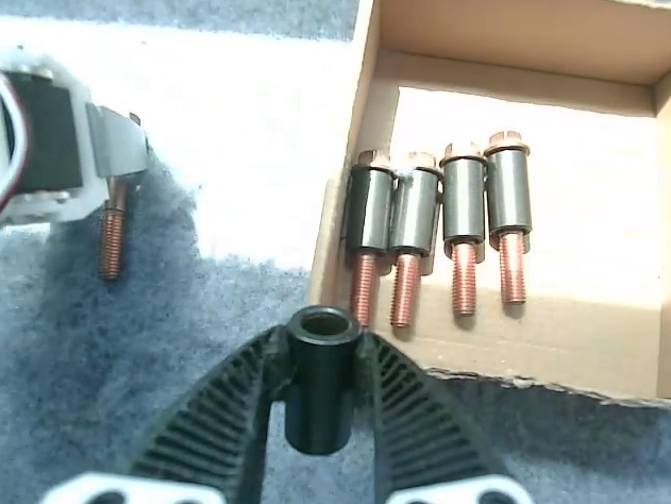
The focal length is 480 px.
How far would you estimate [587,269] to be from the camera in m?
0.207

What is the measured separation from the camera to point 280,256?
210mm

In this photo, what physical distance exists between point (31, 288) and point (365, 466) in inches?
6.19

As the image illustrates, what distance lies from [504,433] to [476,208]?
91 mm

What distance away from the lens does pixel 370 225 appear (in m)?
0.194

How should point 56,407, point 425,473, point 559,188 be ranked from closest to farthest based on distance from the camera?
point 425,473 < point 56,407 < point 559,188

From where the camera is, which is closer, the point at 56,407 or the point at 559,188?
the point at 56,407

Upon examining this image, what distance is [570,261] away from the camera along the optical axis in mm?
208

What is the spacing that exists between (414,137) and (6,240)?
0.186 meters

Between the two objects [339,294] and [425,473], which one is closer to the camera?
[425,473]

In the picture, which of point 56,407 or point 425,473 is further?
point 56,407

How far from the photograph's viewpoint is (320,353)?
10.7cm

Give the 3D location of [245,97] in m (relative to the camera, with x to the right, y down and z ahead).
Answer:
(-0.043, -0.074, 0.231)

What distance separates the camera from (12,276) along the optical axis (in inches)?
8.19

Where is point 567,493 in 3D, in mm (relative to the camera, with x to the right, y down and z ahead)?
(90, 94, 185)

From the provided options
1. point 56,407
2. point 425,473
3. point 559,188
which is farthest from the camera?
point 559,188

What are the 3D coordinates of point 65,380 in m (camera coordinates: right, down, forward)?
(-0.109, 0.052, 0.197)

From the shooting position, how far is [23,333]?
20.2 cm

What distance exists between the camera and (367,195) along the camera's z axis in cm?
19.8

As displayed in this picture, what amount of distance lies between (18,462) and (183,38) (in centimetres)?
20.0

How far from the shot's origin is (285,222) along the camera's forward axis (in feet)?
0.703

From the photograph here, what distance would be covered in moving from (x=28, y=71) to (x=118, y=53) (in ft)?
0.365

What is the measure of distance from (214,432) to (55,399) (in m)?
0.145
